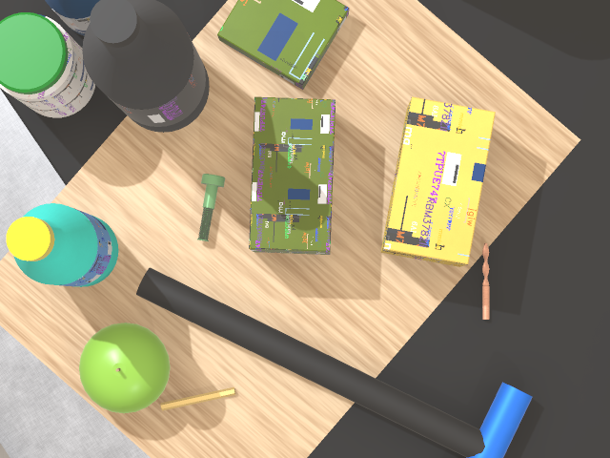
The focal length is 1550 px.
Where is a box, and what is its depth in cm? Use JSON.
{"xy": [437, 182], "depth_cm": 119.4}
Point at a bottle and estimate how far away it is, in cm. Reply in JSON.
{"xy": [63, 246], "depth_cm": 109.4}
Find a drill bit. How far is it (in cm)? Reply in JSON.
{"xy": [485, 283], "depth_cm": 126.5}
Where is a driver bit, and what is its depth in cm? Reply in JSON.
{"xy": [197, 399], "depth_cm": 126.2}
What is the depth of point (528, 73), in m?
1.277
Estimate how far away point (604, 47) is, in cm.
127.7
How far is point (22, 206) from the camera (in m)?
2.138
